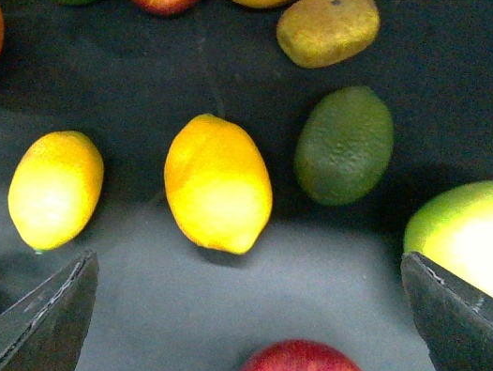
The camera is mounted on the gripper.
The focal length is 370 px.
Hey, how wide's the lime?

5.5 centimeters

